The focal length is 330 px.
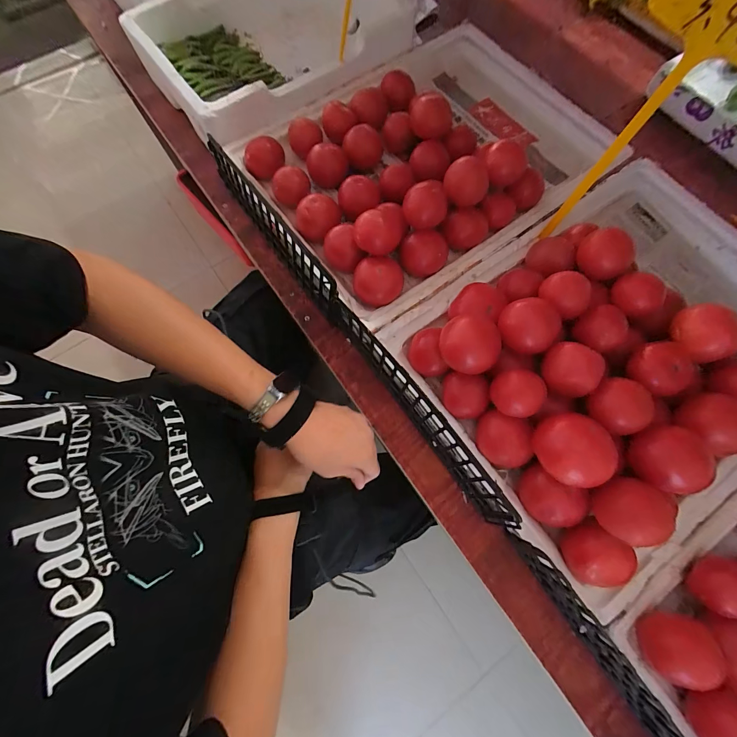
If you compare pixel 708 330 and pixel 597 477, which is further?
pixel 708 330

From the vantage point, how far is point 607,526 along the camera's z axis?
0.370 meters

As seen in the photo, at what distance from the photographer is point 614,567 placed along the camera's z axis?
0.373 meters

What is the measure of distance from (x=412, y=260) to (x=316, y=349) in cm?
21.5

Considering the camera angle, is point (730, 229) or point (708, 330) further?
point (730, 229)

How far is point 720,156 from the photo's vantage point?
0.591 metres

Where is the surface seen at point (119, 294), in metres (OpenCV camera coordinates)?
(-0.230, -0.068, 0.308)

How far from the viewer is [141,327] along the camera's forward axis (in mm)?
314

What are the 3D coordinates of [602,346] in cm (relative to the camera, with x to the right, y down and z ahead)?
(30.3, -2.9, 43.2)

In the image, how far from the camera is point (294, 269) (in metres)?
0.571

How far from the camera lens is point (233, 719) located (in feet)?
0.886

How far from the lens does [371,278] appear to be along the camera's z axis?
506 millimetres

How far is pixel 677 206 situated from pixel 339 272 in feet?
1.848

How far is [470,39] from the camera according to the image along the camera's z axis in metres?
0.619

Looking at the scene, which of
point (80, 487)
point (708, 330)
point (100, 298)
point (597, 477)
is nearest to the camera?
point (80, 487)

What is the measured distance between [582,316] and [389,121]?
479 millimetres

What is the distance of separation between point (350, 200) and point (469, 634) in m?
1.176

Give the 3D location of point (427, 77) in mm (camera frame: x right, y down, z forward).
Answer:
(118, -582, 668)

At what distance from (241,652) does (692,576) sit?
504 mm

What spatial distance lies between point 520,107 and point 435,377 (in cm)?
55.7

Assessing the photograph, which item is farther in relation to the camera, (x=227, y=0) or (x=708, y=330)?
(x=227, y=0)

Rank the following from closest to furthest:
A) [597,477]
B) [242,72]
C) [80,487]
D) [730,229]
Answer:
[80,487] < [597,477] < [730,229] < [242,72]

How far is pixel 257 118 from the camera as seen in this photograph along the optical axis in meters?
0.578
